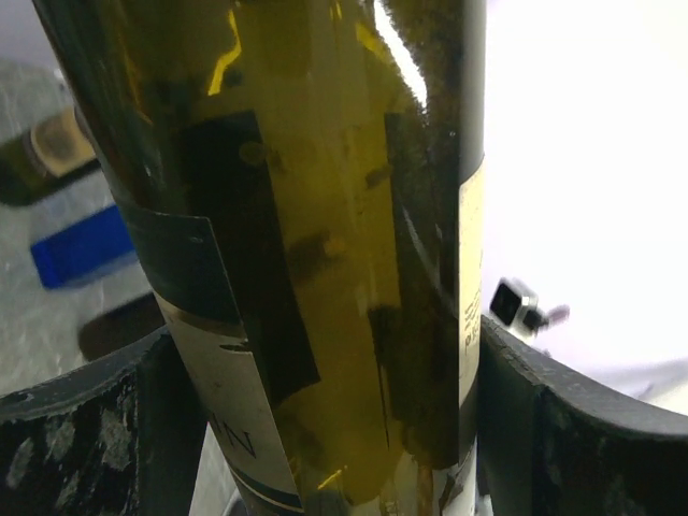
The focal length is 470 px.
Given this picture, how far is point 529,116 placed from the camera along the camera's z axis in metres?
0.748

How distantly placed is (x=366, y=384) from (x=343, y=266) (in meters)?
0.024

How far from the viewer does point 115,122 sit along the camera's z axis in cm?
6.3

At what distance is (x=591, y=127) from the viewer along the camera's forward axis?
0.753 meters

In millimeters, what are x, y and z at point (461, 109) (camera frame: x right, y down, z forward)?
(17, -22, 67)

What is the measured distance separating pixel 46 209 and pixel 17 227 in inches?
2.35

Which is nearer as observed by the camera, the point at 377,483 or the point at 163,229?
the point at 163,229

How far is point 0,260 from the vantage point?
0.521 meters

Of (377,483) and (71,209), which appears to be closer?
(377,483)

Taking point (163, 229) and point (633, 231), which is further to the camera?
point (633, 231)

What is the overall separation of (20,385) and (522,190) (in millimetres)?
741

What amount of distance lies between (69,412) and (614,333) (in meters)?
0.946

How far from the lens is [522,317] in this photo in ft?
1.535

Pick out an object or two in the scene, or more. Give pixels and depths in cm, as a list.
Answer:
- wine bottle [342, 269]: 7.2 cm
- pale label [224, 409]: 9.0 cm

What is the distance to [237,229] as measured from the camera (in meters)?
0.067

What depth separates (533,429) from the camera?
82mm

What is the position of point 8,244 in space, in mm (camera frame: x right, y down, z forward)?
(-379, -15, 539)

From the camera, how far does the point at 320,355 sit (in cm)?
7.9
